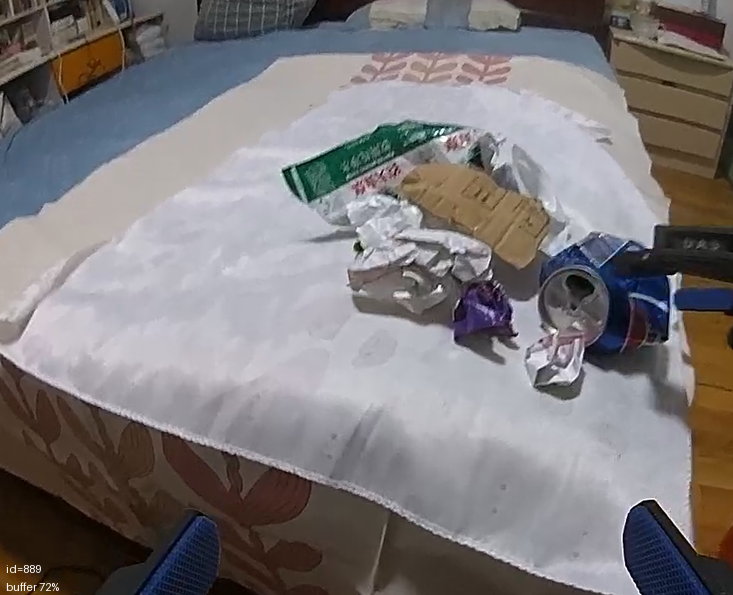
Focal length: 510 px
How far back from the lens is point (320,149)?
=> 711 mm
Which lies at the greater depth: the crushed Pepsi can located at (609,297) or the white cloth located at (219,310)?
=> The white cloth
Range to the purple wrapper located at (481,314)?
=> 301 mm
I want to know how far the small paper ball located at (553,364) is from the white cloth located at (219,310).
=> 232 mm
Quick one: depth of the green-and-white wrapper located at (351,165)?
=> 450 mm
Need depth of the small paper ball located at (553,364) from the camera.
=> 284 mm
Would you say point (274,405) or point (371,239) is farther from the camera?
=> Point (371,239)
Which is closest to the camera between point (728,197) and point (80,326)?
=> Point (80,326)
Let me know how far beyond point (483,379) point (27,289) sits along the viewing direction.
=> 121 mm
